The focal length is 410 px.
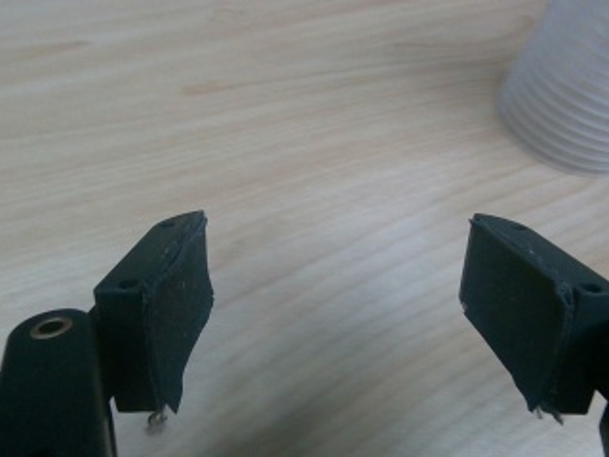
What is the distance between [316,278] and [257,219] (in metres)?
0.03

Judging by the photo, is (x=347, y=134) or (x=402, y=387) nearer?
(x=402, y=387)

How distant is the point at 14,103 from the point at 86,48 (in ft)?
0.15

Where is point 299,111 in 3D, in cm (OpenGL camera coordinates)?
(-0.2, 5.3, -18.8)

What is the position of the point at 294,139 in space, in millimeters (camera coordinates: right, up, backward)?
(-5, 38, -178)

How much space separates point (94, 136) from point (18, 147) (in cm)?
2.9

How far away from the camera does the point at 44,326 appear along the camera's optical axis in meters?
0.07

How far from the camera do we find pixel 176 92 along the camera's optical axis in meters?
0.19

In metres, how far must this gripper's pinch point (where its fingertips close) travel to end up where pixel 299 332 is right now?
0.03

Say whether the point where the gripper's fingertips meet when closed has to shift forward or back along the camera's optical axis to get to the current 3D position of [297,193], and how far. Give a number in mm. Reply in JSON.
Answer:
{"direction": "forward", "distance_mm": 48}

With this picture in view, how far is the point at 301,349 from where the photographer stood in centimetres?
12.6

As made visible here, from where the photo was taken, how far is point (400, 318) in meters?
0.14

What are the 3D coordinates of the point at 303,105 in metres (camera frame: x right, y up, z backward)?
(0.000, 0.057, -0.191)

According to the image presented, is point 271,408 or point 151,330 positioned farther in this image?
point 271,408

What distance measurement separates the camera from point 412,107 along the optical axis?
7.77 inches

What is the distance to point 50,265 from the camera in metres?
0.13

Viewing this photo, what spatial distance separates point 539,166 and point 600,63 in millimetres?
46

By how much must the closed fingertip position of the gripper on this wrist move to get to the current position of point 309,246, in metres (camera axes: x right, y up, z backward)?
(-0.006, 0.001, -0.034)

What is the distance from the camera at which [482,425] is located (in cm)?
11.9

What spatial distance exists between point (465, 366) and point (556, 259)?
6.2cm

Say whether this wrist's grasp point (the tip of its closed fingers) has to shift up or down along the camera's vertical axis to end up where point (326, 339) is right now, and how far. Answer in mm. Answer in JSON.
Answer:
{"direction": "down", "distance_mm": 27}

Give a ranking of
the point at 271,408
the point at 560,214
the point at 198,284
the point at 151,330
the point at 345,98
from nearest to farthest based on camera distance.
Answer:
the point at 151,330 < the point at 198,284 < the point at 271,408 < the point at 560,214 < the point at 345,98

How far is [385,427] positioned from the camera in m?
0.12

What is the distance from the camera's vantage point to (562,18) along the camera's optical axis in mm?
158

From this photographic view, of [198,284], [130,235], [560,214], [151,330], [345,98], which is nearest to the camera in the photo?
[151,330]

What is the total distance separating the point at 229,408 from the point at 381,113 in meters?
0.14

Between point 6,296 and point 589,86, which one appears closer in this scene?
point 6,296
